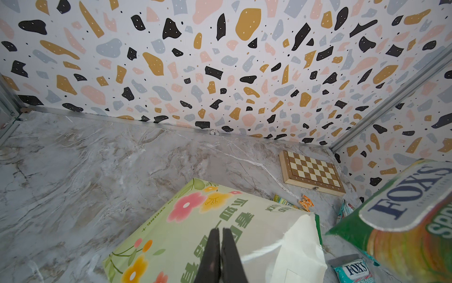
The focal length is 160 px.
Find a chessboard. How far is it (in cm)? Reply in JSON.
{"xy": [312, 171], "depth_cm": 59.0}
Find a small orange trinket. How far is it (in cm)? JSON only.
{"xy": [305, 202], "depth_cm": 53.0}
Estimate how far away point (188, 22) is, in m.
0.361
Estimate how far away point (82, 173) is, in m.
0.386
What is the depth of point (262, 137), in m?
0.697
